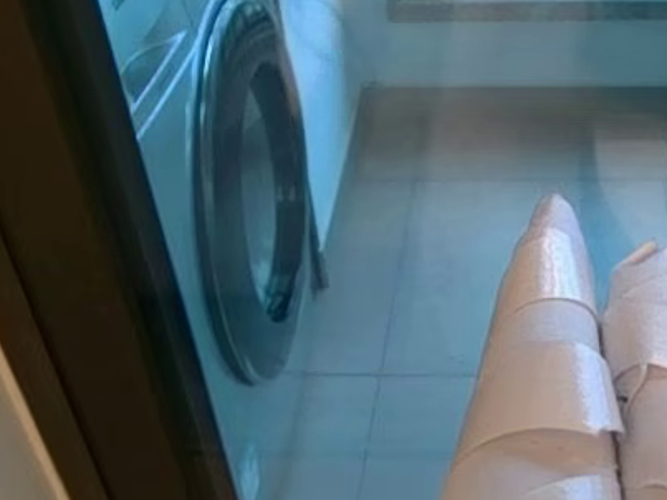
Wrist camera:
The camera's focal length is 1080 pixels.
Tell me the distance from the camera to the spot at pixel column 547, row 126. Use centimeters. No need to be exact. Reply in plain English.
Approximately 72 centimetres.

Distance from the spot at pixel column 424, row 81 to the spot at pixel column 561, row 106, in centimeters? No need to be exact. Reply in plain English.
About 9 centimetres apart.

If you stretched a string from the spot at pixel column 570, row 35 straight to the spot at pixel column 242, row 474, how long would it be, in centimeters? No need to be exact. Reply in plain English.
I'd say 48 centimetres.

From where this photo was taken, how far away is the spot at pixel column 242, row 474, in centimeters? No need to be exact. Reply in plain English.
That's 95 centimetres.

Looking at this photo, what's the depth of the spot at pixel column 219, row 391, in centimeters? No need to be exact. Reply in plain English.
I'd estimate 89 centimetres.

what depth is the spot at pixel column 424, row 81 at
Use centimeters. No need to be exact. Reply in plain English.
Close to 72 centimetres.

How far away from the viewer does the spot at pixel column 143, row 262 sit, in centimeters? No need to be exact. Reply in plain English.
The spot at pixel column 143, row 262 sits about 79 centimetres away.

